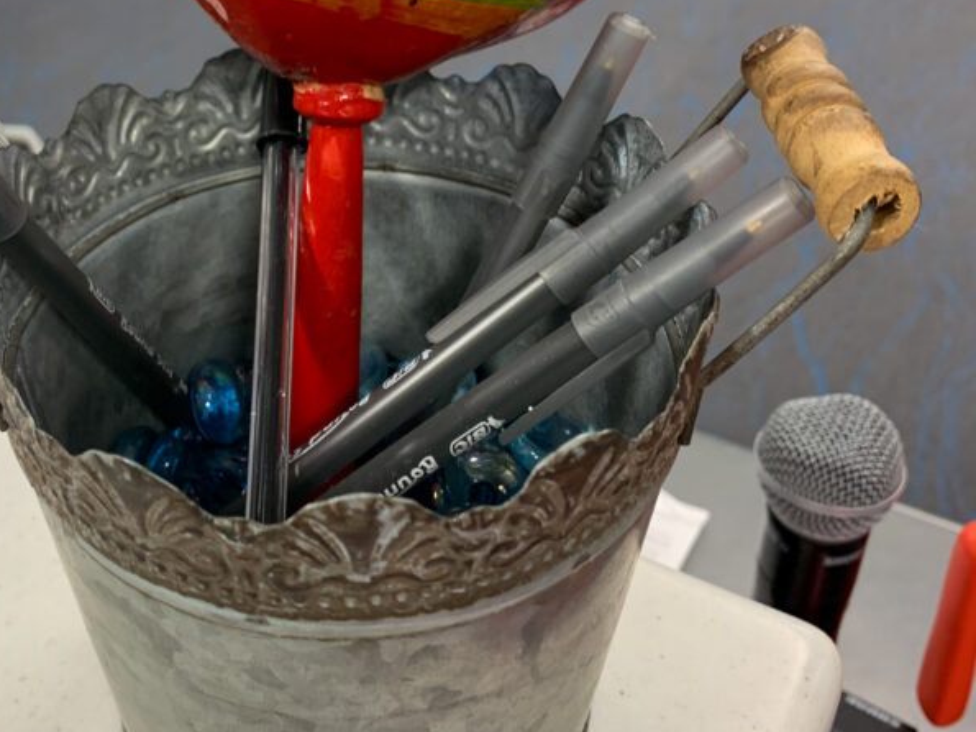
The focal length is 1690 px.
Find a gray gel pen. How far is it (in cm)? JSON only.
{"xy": [588, 340], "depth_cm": 34.9}
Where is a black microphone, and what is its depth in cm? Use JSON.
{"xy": [822, 501], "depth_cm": 57.8}
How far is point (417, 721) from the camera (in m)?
0.349
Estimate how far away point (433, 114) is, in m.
0.432
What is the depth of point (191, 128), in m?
0.425
